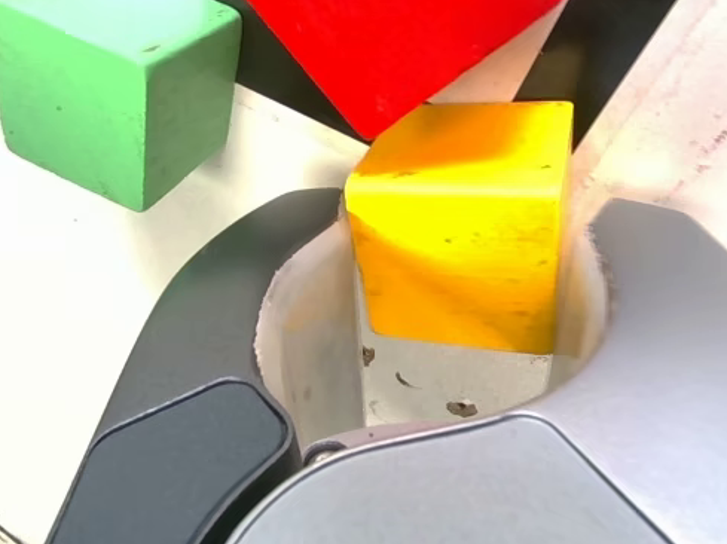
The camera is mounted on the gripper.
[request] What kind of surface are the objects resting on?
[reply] They are on a whitish, slightly marked surface with black strips on it.
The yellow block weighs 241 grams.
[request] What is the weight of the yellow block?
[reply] The yellow block weighs 241 grams.
[request] Pixel x=467, y=449 is how far from pixel x=592, y=143, in cm?
[reply] 9.5
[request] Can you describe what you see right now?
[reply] A yellow block sits between the dark and grey jaws of a gripper, with a red block and a green block close by on a pale surface with black strips.
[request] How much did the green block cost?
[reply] I can't tell from the photo.
